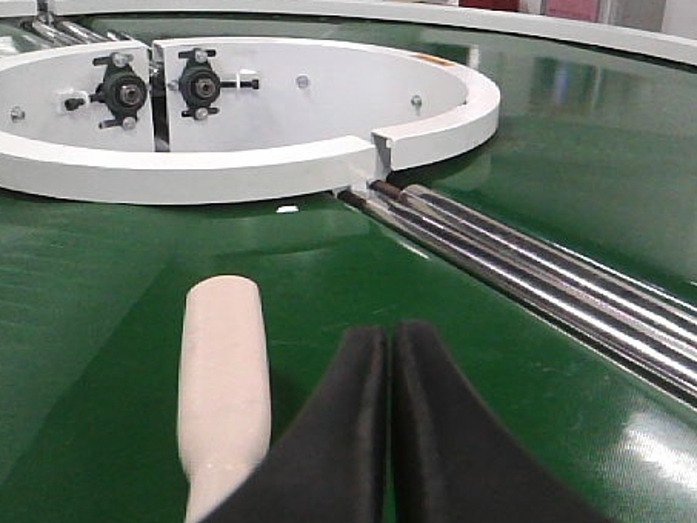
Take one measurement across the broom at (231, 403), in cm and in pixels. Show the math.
Physical span ≈ 4.0 cm
Edge pixels: (177, 403), (270, 403)
Span in pixels = 270 - 177 = 93 px
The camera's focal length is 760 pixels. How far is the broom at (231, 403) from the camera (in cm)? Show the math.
Distance from the camera = focal length · physical span / span in pixels = 760 · 4.0 / 93 = 32.7 cm
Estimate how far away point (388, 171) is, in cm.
73.1
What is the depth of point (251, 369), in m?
0.337
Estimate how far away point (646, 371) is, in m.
0.451
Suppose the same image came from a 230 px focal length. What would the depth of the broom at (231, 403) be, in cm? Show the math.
Distance from the camera = focal length · physical span / span in pixels = 230 · 4.0 / 93 = 9.9 cm
